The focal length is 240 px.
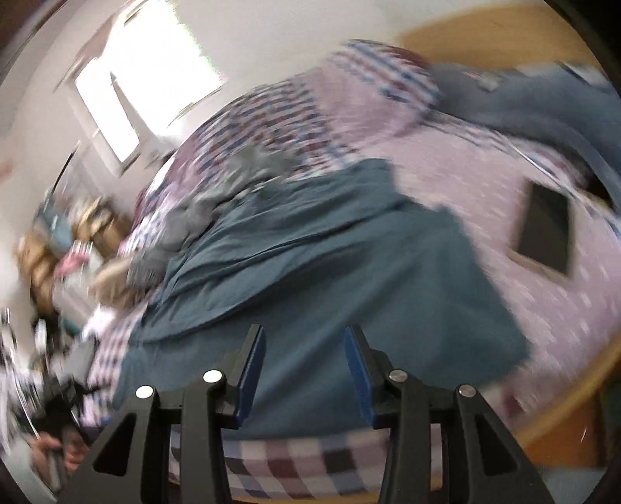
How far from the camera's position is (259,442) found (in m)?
0.173

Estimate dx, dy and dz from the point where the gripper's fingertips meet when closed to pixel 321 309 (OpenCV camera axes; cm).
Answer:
(1.4, 0.3, 10.6)

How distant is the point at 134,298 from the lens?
20.52 inches

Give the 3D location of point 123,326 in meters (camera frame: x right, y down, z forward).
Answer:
(-0.449, 0.140, 0.449)

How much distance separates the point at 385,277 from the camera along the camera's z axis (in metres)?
0.223

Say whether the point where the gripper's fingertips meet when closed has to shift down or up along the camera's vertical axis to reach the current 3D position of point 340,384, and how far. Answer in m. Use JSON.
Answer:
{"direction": "down", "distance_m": 0.057}

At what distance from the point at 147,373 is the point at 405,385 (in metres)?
0.376

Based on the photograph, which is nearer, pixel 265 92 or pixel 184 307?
pixel 184 307

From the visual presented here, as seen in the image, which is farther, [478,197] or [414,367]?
[478,197]

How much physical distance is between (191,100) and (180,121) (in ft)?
0.563

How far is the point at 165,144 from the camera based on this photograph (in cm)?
111.6

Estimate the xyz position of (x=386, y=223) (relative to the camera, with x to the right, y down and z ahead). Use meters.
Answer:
(0.096, -0.055, 0.271)

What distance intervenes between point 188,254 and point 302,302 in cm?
41.0

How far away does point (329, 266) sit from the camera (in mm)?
264

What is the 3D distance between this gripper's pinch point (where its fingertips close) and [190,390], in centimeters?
7.4

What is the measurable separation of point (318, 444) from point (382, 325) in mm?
113

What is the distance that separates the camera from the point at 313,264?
27.5 cm

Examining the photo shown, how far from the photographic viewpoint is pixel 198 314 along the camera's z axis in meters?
0.308

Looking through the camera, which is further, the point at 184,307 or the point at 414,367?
the point at 184,307

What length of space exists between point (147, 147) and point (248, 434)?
1.537 metres

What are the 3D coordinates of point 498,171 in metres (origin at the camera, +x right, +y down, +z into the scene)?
(0.290, -0.147, 0.251)

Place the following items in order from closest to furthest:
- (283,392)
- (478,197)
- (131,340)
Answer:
1. (283,392)
2. (478,197)
3. (131,340)

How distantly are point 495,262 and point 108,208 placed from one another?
2.068 m

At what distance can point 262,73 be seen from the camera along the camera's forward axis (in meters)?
0.993

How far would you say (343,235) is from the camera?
29.5cm

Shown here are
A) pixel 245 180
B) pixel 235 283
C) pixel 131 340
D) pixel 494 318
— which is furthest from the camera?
pixel 245 180

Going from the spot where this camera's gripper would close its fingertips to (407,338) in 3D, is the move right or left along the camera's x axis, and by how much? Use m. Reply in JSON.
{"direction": "right", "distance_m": 0.077}
